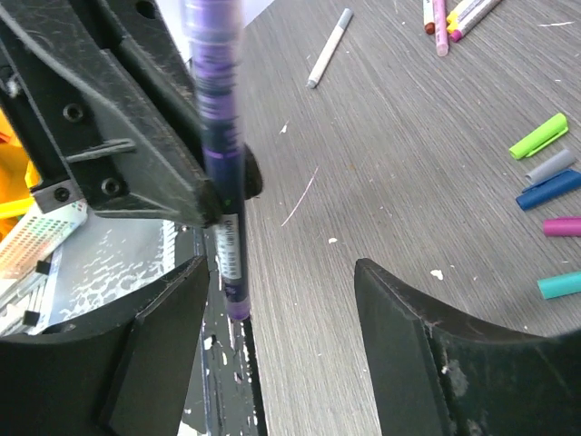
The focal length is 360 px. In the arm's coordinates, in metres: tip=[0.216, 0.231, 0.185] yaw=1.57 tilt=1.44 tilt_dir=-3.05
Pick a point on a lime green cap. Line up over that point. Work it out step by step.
Lime green cap: pixel (556, 127)
Going straight down, the gripper lands at: (280, 264)
Offset right in the image ≈ 0.141 m
Offset up in the image ≈ 0.133 m
Image right, in the arm's axes = (cos(yaw), sin(yaw)) = (cos(1.57), sin(1.57)) = (0.001, 1.000)
Image up, in the arm's axes = (-sin(yaw), cos(yaw)) = (-1.000, 0.001)
Move = offset right × image right + offset up × image up = 0.141 × (0.001, 1.000) + 0.133 × (-1.000, 0.001) = (-0.133, 0.141) m
Target = tip + move = (0.216, 0.231) + (-0.133, 0.141) = (0.083, 0.372) m
Length of the move = √((-0.133)² + 0.141²) = 0.194 m
Lined up already (within 0.02 m)? 0.194 ≥ 0.02, so no
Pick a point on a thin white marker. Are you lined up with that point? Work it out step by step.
Thin white marker: pixel (339, 29)
Going straight down, the gripper lands at: (280, 264)
Offset right in the image ≈ -0.014 m (as if seen from straight overhead; perspective puts the point's pixel right of the landing spot)
Offset up in the image ≈ 0.402 m
Image right, in the arm's axes = (cos(yaw), sin(yaw)) = (cos(1.57), sin(1.57)) = (0.001, 1.000)
Image up, in the arm's axes = (-sin(yaw), cos(yaw)) = (-1.000, 0.001)
Move = offset right × image right + offset up × image up = -0.014 × (0.001, 1.000) + 0.402 × (-1.000, 0.001) = (-0.402, -0.014) m
Target = tip + move = (0.216, 0.231) + (-0.402, -0.014) = (-0.186, 0.217) m
Length of the move = √((-0.402)² + (-0.014)²) = 0.402 m
Lined up (within 0.02 m)? 0.402 ≥ 0.02, so no
